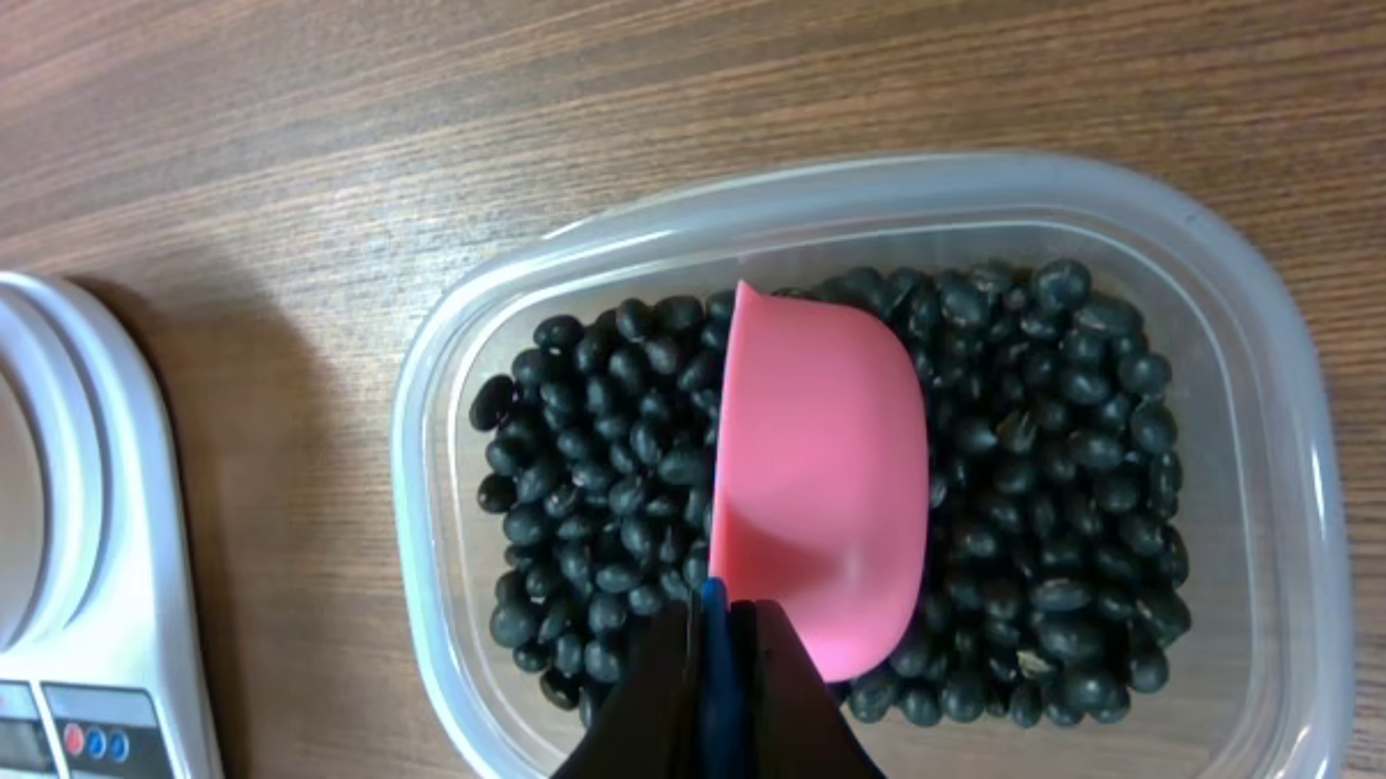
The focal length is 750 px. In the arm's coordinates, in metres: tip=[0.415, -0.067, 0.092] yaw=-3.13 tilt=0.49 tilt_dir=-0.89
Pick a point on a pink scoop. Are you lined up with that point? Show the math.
Pink scoop: at (819, 522)
Going straight down, the gripper lands at: (770, 579)
Error right in the picture ≈ 0.006 m
Error up in the picture ≈ 0.008 m
Picture right, in the arm's axes = (cos(yaw), sin(yaw)) = (cos(-3.13), sin(-3.13)) = (-1.000, -0.012)
Picture up, in the arm's axes = (-sin(yaw), cos(yaw)) = (0.012, -1.000)
Move = error right × picture right + error up × picture up = 0.006 × (-1.000, -0.012) + 0.008 × (0.012, -1.000) = (-0.006, -0.008) m
New position = tip + move = (0.415, -0.067) + (-0.006, -0.008) = (0.409, -0.075) m
Distance to move = √((-0.006)² + (-0.008)²) = 0.010 m
Lined up (within 0.02 m)? 0.010 < 0.02, so yes
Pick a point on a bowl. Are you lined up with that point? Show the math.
Bowl: at (626, 251)
Going straight down, the gripper lands at: (770, 579)
Error right in the picture ≈ -0.029 m
Error up in the picture ≈ 0.052 m
Picture right, in the arm's axes = (cos(yaw), sin(yaw)) = (cos(-3.13), sin(-3.13)) = (-1.000, -0.012)
Picture up, in the arm's axes = (-sin(yaw), cos(yaw)) = (0.012, -1.000)
Move = error right × picture right + error up × picture up = -0.029 × (-1.000, -0.012) + 0.052 × (0.012, -1.000) = (0.030, -0.052) m
New position = tip + move = (0.415, -0.067) + (0.030, -0.052) = (0.445, -0.119) m
Distance to move = √(0.030² + (-0.052)²) = 0.060 m
Lined up (within 0.02 m)? 0.060 ≥ 0.02, so no
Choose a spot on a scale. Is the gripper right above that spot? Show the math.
Scale: at (99, 676)
Going straight down, the gripper lands at: (770, 579)
Error right in the picture ≈ -0.278 m
Error up in the picture ≈ -0.093 m
Picture right, in the arm's axes = (cos(yaw), sin(yaw)) = (cos(-3.13), sin(-3.13)) = (-1.000, -0.012)
Picture up, in the arm's axes = (-sin(yaw), cos(yaw)) = (0.012, -1.000)
Move = error right × picture right + error up × picture up = -0.278 × (-1.000, -0.012) + (-0.093) × (0.012, -1.000) = (0.277, 0.096) m
New position = tip + move = (0.415, -0.067) + (0.277, 0.096) = (0.692, 0.029) m
Distance to move = √(0.277² + 0.096²) = 0.293 m
Lined up (within 0.02 m)? 0.293 ≥ 0.02, so no
